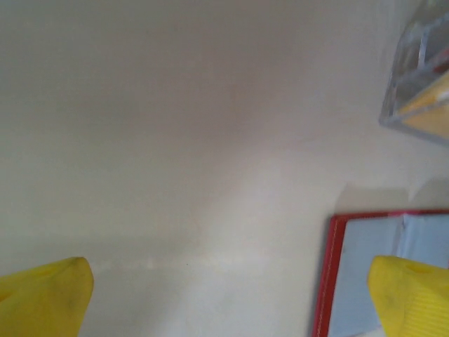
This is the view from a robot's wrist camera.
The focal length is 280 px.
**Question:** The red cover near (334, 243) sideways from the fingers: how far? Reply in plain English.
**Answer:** I'd say 74 mm to the right.

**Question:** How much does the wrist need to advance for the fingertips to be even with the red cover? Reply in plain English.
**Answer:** Still 81 mm.

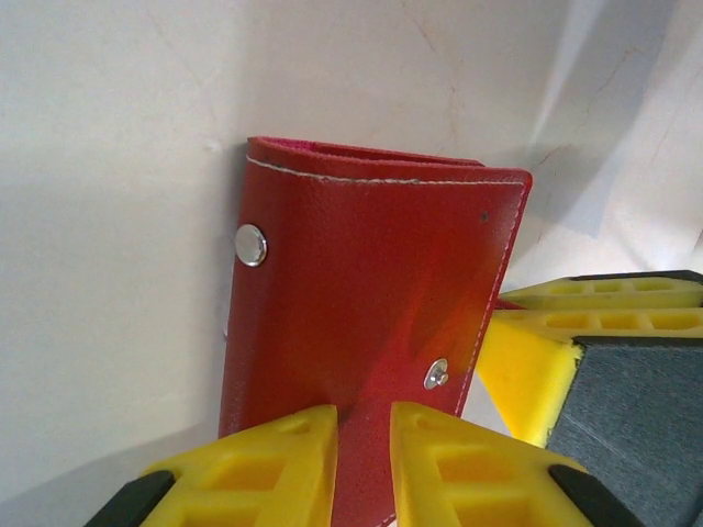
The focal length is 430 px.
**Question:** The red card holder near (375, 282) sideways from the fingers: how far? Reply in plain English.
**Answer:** I'd say 3 mm to the right.

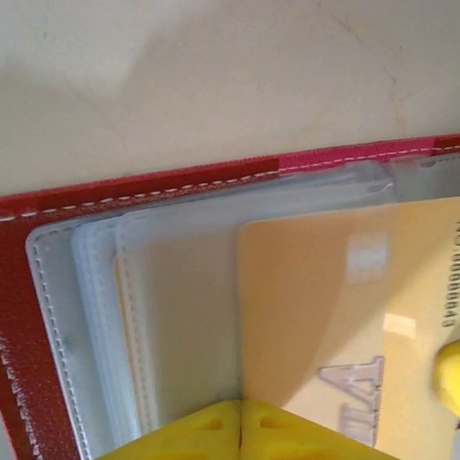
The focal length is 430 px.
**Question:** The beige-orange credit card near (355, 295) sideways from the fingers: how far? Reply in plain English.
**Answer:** I'd say 24 mm to the right.

